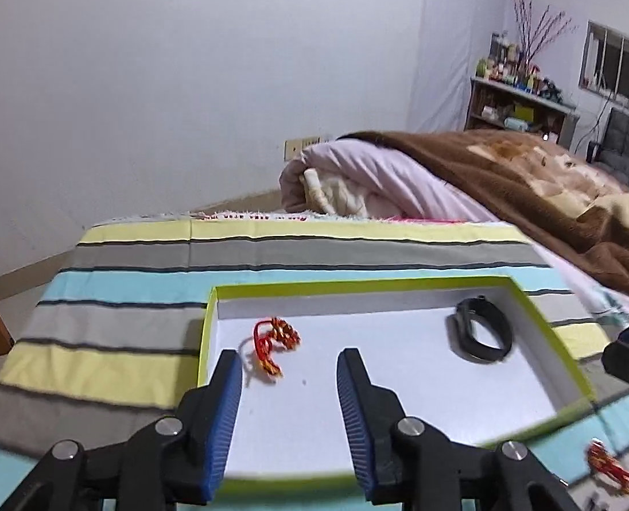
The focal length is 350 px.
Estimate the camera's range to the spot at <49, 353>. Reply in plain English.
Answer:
About 21.2cm.
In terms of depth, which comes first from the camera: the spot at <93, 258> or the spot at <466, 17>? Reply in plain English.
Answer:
Looks like the spot at <93, 258>.
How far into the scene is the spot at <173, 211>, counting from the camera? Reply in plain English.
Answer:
125.3cm from the camera.
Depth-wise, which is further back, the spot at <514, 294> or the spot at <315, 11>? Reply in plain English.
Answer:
My answer is the spot at <315, 11>.
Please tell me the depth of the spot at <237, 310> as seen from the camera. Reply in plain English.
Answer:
About 27.3cm.
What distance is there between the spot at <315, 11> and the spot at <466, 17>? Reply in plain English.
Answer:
roughly 122.7cm
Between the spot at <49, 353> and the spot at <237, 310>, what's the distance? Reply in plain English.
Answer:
Around 16.2cm, point to point.
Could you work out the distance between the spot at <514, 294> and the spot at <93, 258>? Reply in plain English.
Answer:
Close to 42.8cm.
